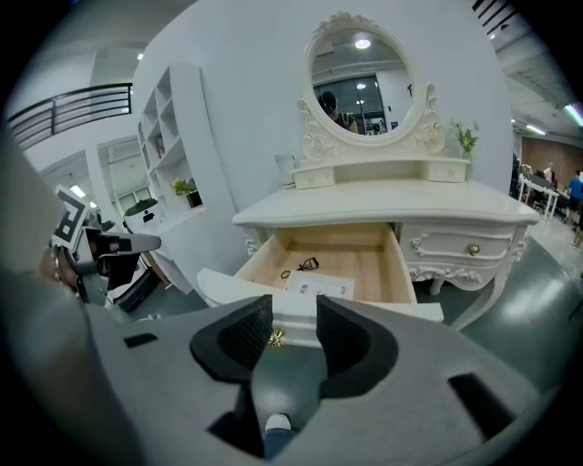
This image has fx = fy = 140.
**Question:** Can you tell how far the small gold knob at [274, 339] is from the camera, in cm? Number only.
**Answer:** 17.2

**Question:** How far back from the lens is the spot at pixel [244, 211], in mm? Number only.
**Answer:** 480

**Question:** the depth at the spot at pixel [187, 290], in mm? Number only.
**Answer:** 1121

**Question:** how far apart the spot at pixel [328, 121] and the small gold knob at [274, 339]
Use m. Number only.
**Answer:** 0.743

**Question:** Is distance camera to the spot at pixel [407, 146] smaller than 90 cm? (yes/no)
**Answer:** yes

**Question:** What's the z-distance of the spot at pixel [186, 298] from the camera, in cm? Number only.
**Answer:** 109.6

